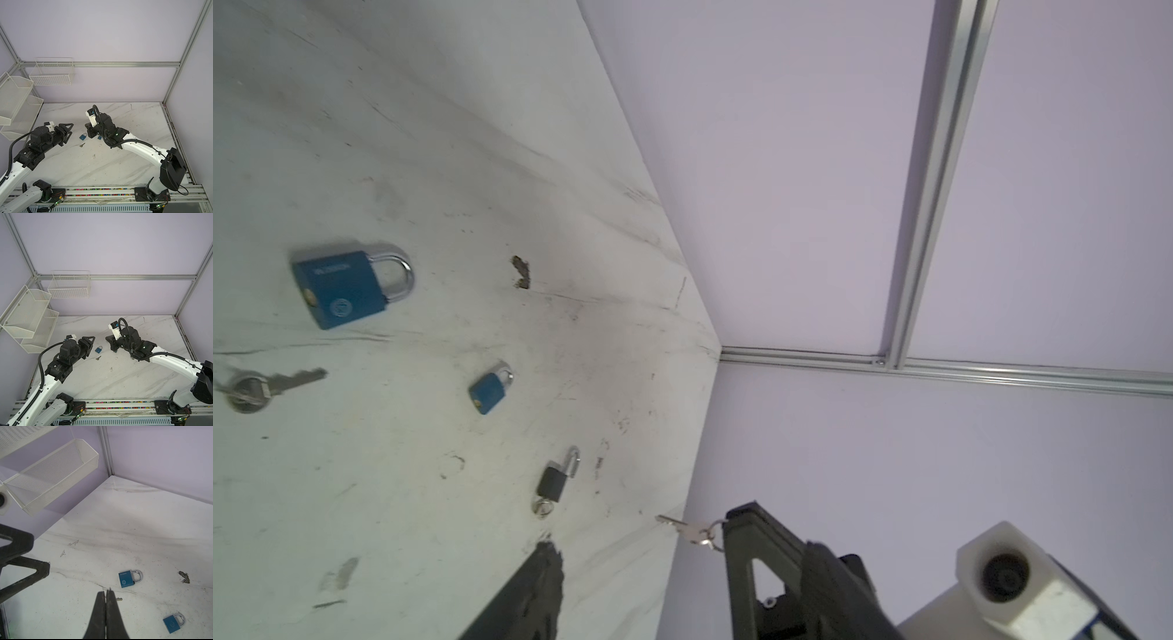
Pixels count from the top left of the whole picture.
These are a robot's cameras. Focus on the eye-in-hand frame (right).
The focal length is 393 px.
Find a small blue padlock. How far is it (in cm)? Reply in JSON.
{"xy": [489, 392], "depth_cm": 33.9}
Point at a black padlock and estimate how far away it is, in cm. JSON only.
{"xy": [555, 481], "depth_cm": 42.2}
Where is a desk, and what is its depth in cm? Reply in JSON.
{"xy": [380, 120], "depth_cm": 26.2}
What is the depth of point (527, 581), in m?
0.079
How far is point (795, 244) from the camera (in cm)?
66.8
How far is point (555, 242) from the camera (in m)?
0.418
